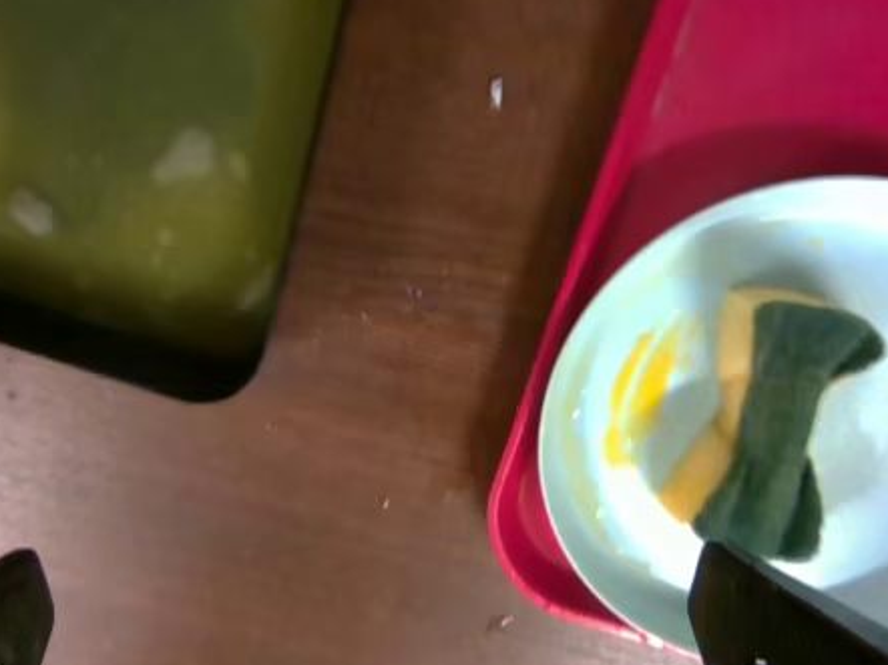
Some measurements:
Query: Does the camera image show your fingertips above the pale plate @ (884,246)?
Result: no
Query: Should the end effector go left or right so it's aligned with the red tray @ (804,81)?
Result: right
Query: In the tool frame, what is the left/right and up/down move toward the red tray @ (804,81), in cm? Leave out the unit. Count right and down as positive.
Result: +14.9, -5.8
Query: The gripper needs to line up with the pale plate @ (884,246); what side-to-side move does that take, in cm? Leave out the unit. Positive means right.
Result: +18.0
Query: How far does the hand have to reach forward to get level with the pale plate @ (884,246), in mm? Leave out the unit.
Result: 151
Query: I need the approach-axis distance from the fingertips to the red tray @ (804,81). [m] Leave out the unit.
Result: 0.171
